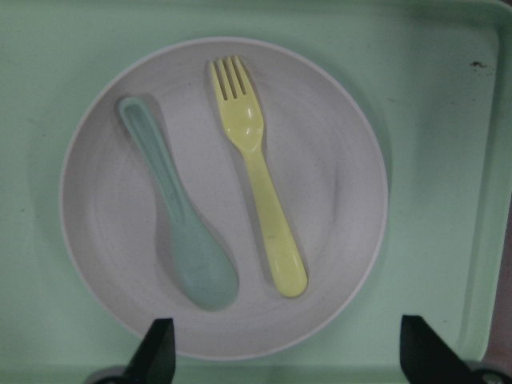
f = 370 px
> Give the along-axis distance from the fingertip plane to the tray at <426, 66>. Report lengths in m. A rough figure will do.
0.10
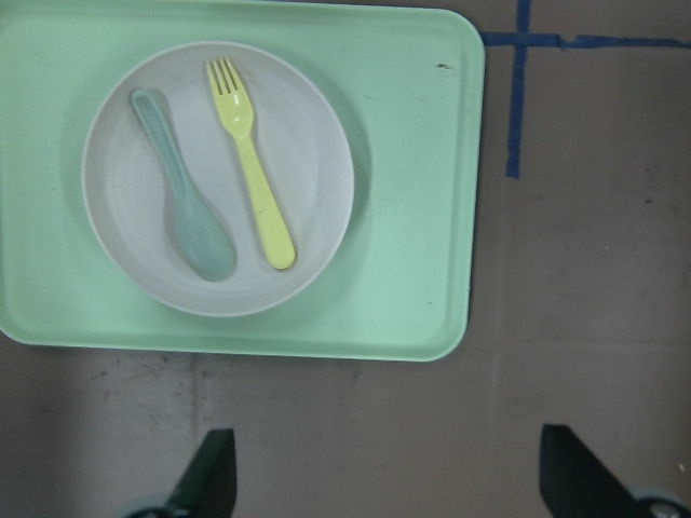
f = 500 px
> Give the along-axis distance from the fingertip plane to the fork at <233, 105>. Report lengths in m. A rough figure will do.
0.23
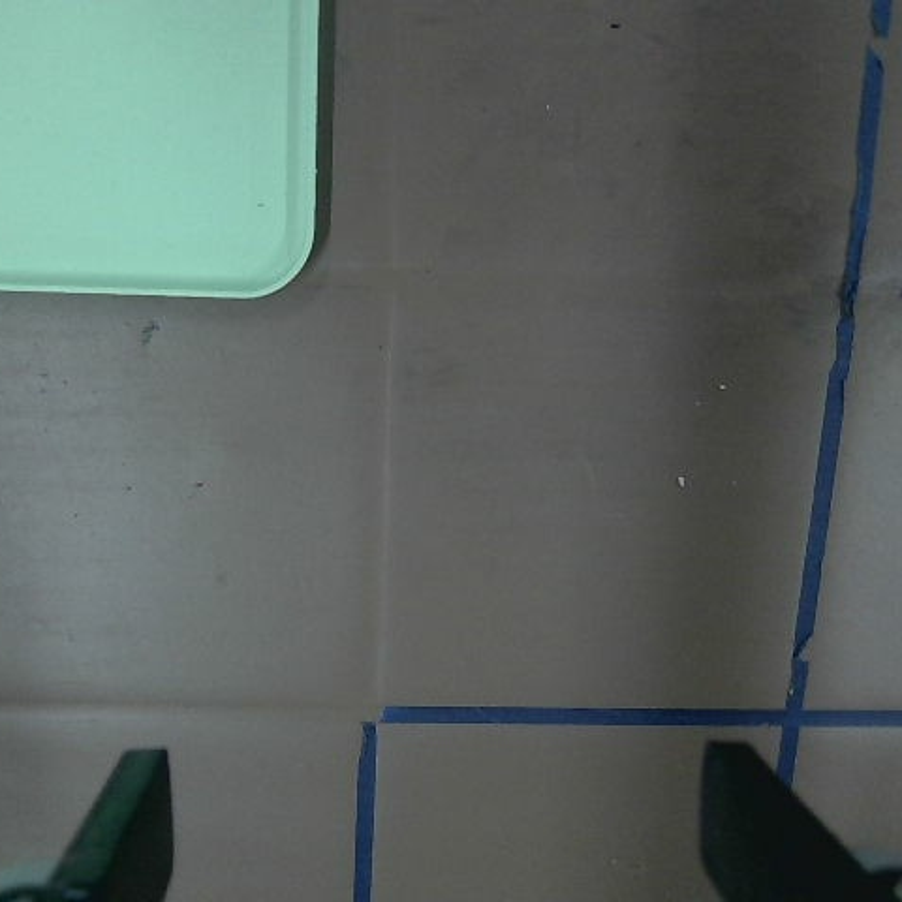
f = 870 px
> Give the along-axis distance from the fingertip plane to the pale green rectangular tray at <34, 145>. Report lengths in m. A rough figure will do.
0.27
